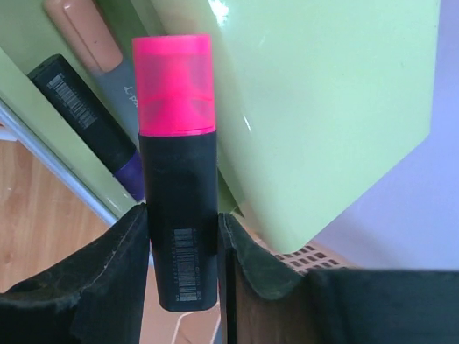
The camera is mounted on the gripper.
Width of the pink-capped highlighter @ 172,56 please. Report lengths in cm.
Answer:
2.6cm
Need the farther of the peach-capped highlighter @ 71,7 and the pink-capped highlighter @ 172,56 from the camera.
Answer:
The peach-capped highlighter
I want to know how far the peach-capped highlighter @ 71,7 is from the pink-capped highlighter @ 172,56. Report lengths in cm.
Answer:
9.2cm
